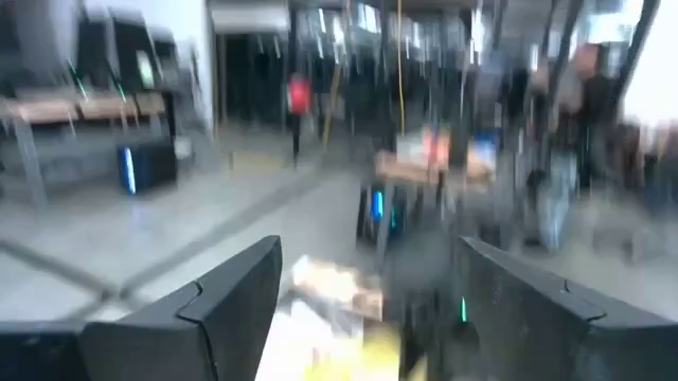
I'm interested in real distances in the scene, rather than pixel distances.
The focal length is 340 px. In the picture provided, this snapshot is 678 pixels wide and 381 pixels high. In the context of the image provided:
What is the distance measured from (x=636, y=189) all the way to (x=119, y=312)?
4068mm

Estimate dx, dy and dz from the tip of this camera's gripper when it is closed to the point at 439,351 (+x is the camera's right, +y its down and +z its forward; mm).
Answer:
(107, 171, 299)

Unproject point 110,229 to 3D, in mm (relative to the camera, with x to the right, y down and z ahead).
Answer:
(-1840, 283, 2717)

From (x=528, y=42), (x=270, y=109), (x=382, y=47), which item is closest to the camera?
(x=528, y=42)

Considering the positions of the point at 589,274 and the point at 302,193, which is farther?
the point at 302,193

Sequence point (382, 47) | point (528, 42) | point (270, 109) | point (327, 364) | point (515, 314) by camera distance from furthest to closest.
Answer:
point (270, 109), point (382, 47), point (528, 42), point (327, 364), point (515, 314)

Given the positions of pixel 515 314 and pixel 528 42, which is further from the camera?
pixel 528 42

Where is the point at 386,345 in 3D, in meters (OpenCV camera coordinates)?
(0.076, 0.257, 0.579)

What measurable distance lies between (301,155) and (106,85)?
2593 mm

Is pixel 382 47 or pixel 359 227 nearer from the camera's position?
pixel 359 227

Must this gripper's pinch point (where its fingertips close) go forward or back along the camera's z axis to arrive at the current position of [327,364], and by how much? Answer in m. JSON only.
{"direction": "forward", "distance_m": 0.423}

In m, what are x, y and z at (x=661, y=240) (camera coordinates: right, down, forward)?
(2.907, 0.427, 3.080)

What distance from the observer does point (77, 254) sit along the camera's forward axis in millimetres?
2350

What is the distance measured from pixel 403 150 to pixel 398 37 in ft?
9.277

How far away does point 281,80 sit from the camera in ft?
16.903

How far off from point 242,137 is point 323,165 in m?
1.744

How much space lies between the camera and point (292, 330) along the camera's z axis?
59.6 centimetres

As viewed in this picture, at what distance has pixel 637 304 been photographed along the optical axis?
90.29 inches

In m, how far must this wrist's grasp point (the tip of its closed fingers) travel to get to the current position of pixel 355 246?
2.694

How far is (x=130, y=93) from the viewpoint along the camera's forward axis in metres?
3.570

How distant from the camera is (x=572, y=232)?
335.2 centimetres

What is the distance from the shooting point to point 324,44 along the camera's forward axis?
4687mm

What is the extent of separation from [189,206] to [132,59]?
1.853 m

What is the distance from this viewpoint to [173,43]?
439.4 cm

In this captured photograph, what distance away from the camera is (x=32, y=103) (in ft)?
8.918

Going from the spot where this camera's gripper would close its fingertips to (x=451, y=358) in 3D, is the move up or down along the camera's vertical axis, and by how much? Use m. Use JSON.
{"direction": "down", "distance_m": 0.175}

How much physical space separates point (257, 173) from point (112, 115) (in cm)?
164.6
